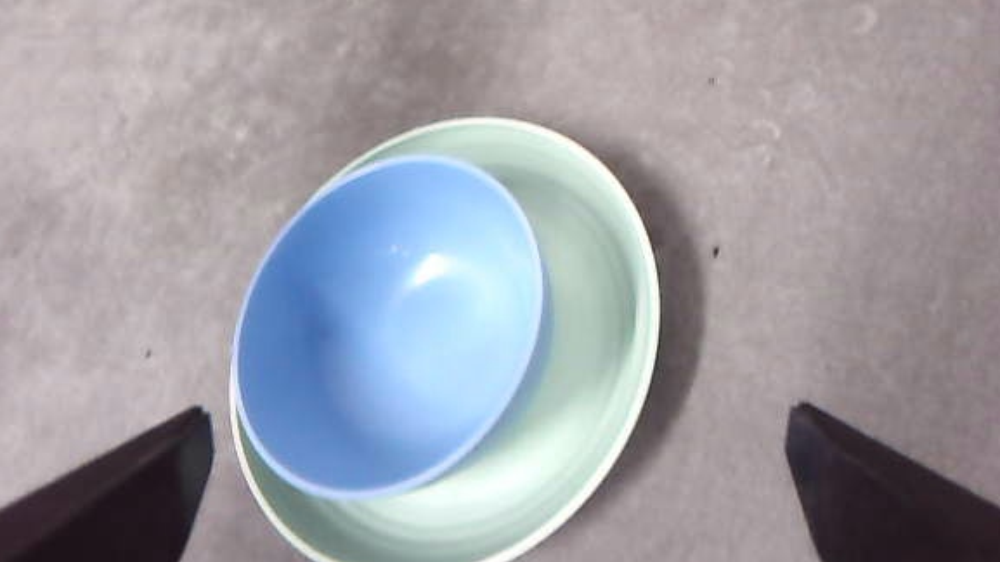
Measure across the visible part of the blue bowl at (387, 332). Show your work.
True size: about 13.4 cm
Opposite edges: (279, 472), (496, 182)
Size in the image = sqrt((496 - 279)^2 + (472 - 182)^2) = 362 px
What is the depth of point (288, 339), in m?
0.34
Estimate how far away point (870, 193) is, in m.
0.30
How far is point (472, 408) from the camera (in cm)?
32.3
